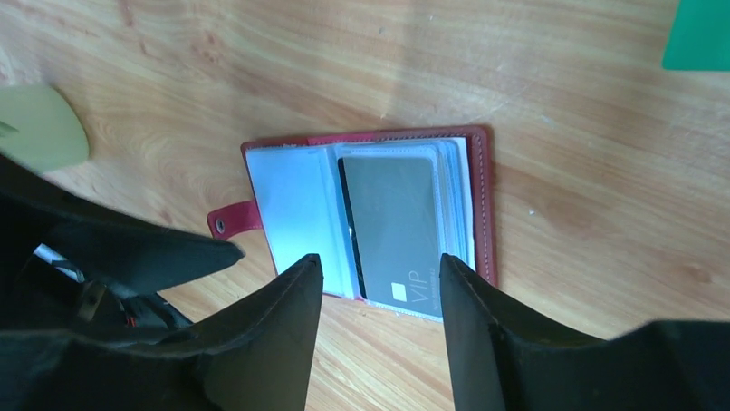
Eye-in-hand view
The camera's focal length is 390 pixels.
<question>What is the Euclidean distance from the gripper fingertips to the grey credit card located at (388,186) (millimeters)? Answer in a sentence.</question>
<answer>The grey credit card located at (388,186) sits 55 millimeters from the gripper's fingertips.</answer>
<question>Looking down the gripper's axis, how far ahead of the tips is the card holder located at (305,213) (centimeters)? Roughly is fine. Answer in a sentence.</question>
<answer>The approach depth from the fingertips to the card holder located at (305,213) is about 7 centimeters.</answer>
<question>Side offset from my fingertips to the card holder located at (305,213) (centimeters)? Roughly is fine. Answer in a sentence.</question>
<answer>The off-center distance of the card holder located at (305,213) from the gripper centerline is 4 centimeters to the left.</answer>
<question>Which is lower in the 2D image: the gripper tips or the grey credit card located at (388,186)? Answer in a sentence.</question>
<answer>In the 2D image, the gripper tips appear lower than the grey credit card located at (388,186).</answer>
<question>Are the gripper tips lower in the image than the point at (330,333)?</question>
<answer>No.</answer>
